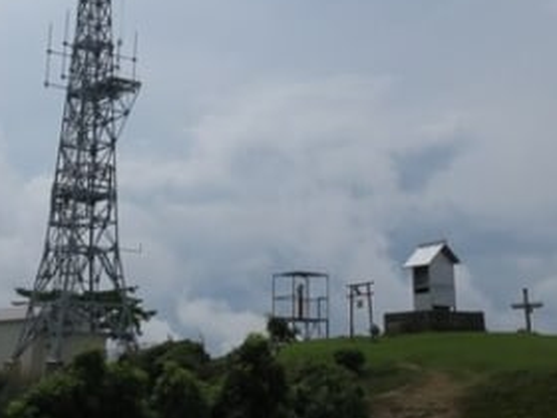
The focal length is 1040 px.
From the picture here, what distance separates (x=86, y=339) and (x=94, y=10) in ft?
42.2

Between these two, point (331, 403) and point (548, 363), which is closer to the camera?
point (331, 403)

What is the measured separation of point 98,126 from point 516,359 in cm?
1808

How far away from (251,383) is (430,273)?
905 inches

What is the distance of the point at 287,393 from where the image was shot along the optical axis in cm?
1967

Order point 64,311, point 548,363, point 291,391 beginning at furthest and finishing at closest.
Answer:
point 64,311 → point 548,363 → point 291,391

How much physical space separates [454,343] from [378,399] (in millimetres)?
6695

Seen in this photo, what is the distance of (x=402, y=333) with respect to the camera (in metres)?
40.6

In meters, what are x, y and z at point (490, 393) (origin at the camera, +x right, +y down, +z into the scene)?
(5.65, 4.92, 28.41)

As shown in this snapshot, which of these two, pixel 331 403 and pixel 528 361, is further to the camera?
pixel 528 361

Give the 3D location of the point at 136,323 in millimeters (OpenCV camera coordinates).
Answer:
(-5526, 4423, 40078)

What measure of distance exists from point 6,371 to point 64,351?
314cm

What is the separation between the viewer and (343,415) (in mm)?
20842

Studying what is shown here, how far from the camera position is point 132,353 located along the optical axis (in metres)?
35.1

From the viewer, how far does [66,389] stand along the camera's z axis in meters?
13.8

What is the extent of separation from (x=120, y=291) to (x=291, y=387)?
65.1 ft

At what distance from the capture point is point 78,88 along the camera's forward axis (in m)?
39.9

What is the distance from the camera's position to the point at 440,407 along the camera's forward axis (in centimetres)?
2803

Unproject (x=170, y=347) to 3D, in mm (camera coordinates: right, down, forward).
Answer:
(-3648, 4621, 34747)

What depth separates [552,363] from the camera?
3081 centimetres

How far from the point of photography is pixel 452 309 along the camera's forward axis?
1627 inches

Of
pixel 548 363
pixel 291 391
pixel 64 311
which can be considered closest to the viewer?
pixel 291 391
